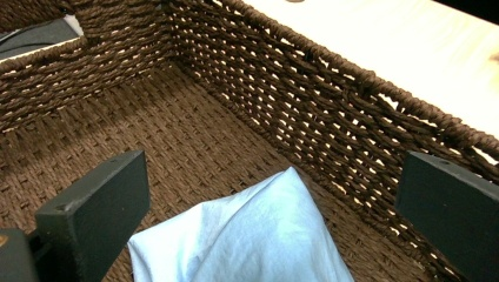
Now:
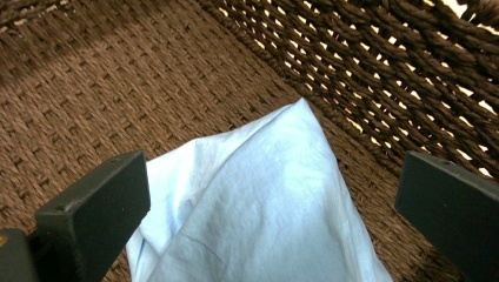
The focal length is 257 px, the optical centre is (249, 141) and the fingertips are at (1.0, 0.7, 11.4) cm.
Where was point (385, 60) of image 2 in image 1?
[353, 136]
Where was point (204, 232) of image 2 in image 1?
out of view
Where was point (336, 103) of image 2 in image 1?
[321, 169]
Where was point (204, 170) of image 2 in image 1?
[210, 230]
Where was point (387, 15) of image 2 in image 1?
[348, 105]
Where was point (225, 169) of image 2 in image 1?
[229, 227]
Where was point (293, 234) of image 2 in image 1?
[286, 280]
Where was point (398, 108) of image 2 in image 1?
[369, 173]
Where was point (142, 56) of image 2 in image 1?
[158, 133]
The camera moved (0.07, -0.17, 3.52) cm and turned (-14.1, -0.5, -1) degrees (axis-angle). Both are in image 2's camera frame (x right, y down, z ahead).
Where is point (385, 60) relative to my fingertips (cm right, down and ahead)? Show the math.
In image 1: (353, 136)
Lens distortion: small
Corrected for the turn = (353, 136) rotated by (14.1, 0.5, 1) degrees = (360, 73)
Shift in x = 360 − 385 = -25 px
Pixels from centre = 360 − 249 = 111 px
Depth = (focal length × move right − pixels from centre × move ahead) ÷ shift = (257 × 0.07 − 111 × 3.52) ÷ (-25) = (17.99 − 390.72) ÷ (-25) = -372.73 ÷ (-25) = 14.9 cm
Right of the camera = (x − centre x) × depth ÷ focal length = (385 − 249) × 14.9 ÷ 257 = 7.9 cm
Down from the camera = (y − centre y) × depth ÷ focal length = (60 − 141) × 14.9 ÷ 257 = -4.7 cm
Offset = (right, down, depth) − fingertips = (7.9, -4.7, 14.9) − (1.0, 0.7, 11.4) = (6.9, -5.4, 3.5) cm
Between the fingers? no
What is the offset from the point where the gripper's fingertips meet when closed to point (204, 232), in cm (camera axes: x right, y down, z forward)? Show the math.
In image 1: out of view, so can't triangulate
Depth ≈ 12.8 cm
Right of the camera = (x − centre x) × depth ÷ focal length = (204 − 249) × 12.8 ÷ 257 = -2.2 cm
Down from the camera = (y − centre y) × depth ÷ focal length = (232 − 141) × 12.8 ÷ 257 = 4.5 cm
Offset = (right, down, depth) − fingertips = (-2.2, 4.5, 12.8) − (1.0, 0.7, 11.4) = (-3.2, 3.8, 1.4) cm
Between the fingers? no
